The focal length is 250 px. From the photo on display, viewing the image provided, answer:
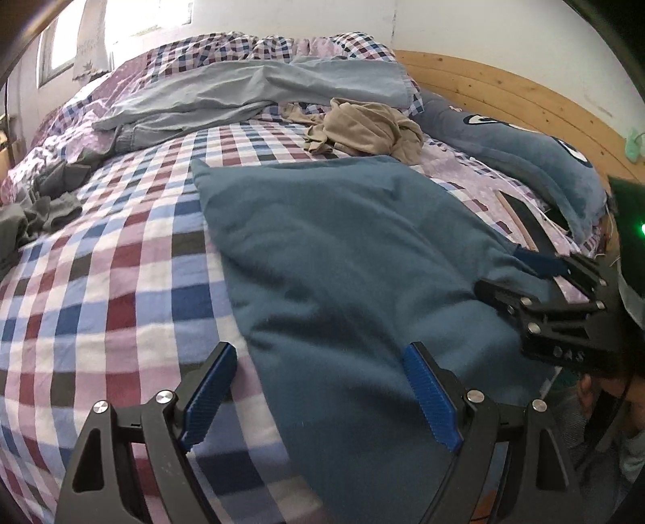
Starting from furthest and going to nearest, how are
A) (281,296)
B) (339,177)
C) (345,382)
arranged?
(339,177) → (281,296) → (345,382)

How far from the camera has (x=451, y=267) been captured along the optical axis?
165 millimetres

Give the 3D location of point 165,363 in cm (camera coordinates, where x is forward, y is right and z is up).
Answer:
(10.4, -7.6, -4.2)

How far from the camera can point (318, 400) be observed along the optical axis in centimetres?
9.3

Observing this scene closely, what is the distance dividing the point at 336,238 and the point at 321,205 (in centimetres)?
2.9

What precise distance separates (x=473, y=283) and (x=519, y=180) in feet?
1.764

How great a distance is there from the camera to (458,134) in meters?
0.598

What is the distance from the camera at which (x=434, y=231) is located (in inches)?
7.24

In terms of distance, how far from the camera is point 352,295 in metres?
0.118

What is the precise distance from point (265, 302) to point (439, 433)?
94 mm

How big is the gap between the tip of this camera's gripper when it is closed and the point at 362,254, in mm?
57

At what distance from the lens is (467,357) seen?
113 millimetres

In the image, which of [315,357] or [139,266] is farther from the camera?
[139,266]

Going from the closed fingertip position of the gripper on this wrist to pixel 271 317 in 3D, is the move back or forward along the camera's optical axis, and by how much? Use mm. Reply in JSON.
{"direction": "back", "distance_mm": 19}

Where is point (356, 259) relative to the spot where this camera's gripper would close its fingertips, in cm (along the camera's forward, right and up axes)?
(0.7, 2.2, 4.6)

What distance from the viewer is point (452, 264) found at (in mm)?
168

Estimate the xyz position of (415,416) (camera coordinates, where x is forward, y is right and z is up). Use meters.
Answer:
(0.096, 0.045, -0.063)

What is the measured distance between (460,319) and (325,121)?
420 mm

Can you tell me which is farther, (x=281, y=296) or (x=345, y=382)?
(x=281, y=296)

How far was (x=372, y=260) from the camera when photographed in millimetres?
143

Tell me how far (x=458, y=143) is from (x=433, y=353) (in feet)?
2.513

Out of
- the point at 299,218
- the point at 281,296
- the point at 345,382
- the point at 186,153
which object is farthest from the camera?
the point at 186,153

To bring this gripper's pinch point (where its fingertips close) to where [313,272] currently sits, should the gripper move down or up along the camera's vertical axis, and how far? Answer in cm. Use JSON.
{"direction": "up", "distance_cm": 3.8}

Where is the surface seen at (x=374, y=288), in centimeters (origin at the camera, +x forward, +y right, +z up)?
(12.9, 3.0, -0.4)

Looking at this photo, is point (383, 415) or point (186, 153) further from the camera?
point (186, 153)

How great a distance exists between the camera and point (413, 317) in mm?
131

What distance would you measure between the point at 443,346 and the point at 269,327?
0.092 metres
